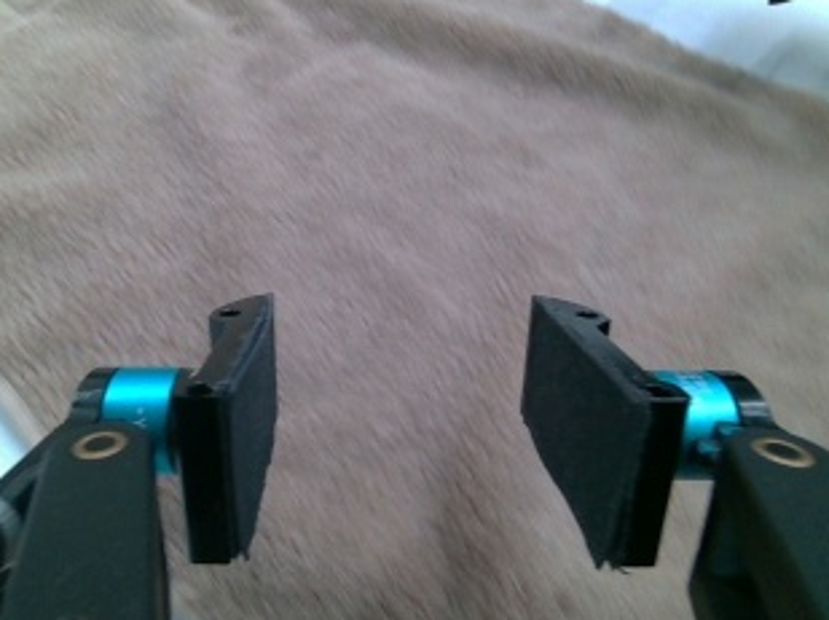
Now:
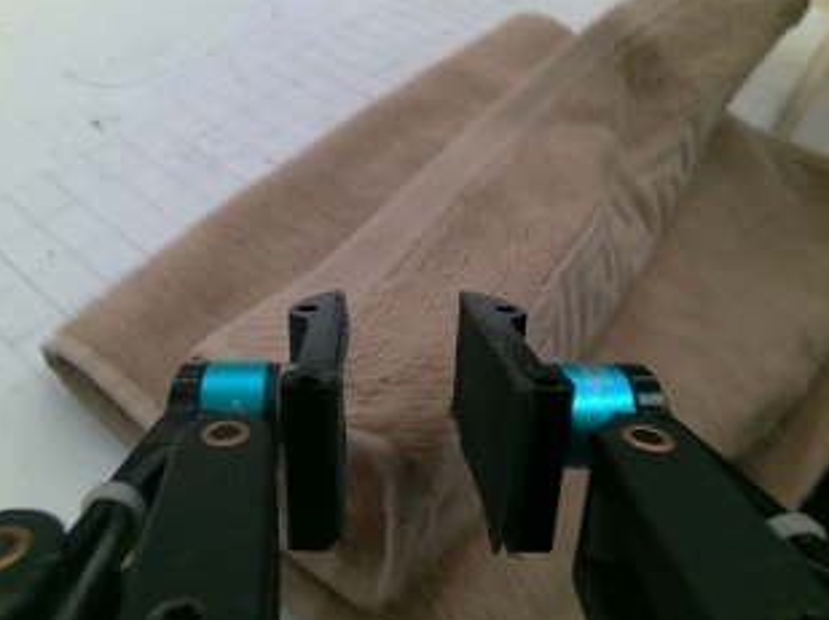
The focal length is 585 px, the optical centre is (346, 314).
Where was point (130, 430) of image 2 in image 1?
hidden
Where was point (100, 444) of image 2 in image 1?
hidden
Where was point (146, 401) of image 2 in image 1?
hidden
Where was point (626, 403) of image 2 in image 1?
on the gripper
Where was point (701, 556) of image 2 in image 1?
on the gripper
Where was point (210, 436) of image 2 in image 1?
on the gripper
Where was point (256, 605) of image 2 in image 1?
on the gripper
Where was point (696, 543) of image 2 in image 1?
on the gripper
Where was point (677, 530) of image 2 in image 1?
on the gripper
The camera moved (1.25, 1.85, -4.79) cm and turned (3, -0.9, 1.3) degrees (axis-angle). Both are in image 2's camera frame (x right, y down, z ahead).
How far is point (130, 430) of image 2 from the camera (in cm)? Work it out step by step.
Match in image 1: hidden, so can't triangulate
Estimated depth ≈ 17.8 cm
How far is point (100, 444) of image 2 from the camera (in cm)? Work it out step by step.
Match in image 1: hidden, so can't triangulate
Estimated depth ≈ 18.0 cm
